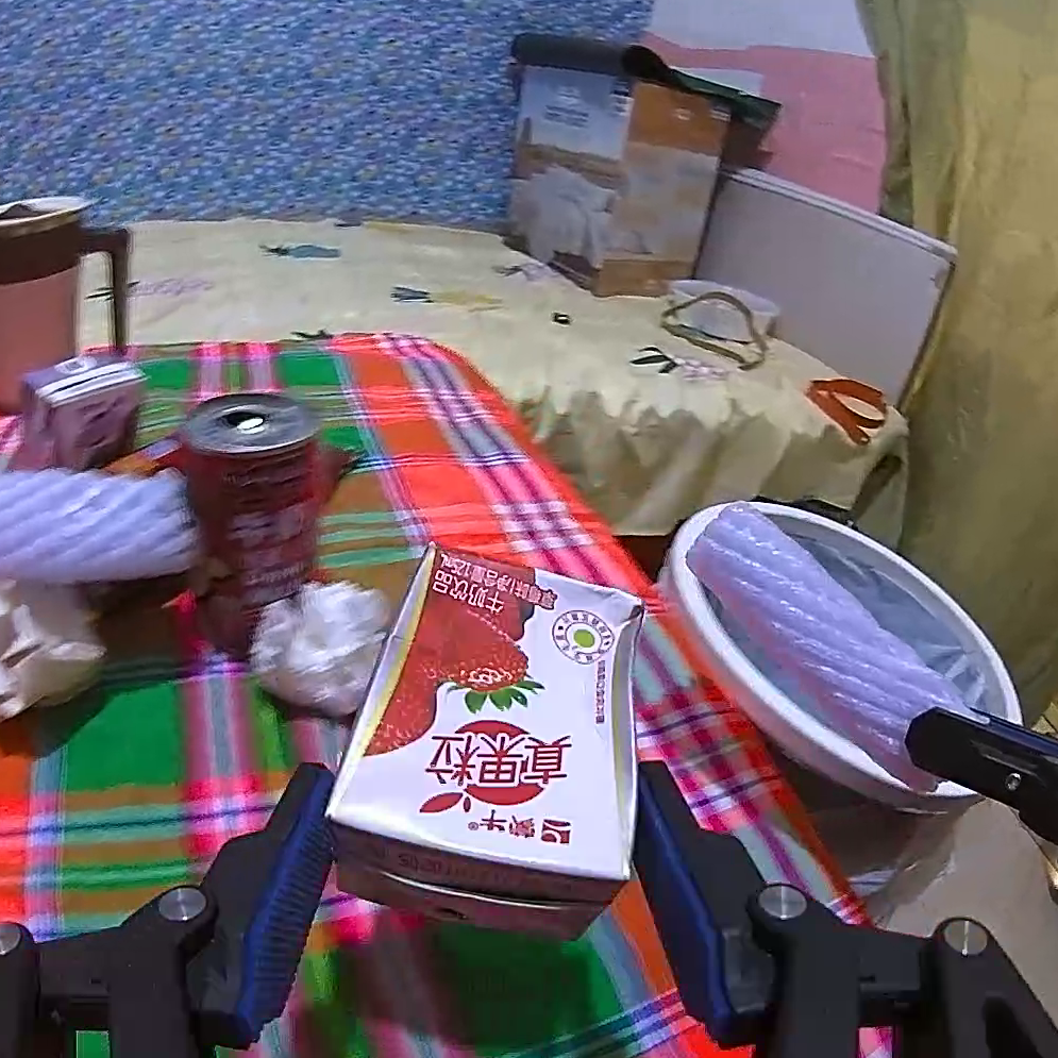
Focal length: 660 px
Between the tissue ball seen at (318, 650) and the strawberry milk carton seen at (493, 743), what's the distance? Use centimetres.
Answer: ~10.9 centimetres.
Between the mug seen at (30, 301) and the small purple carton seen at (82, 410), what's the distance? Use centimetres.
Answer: ~17.2 centimetres.
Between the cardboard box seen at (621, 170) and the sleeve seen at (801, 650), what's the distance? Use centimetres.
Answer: ~126.2 centimetres.
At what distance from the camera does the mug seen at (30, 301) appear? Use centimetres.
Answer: ~30.3 centimetres.
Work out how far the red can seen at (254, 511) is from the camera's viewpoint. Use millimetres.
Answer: ~197 millimetres.
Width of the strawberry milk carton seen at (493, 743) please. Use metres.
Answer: ~0.049 metres.
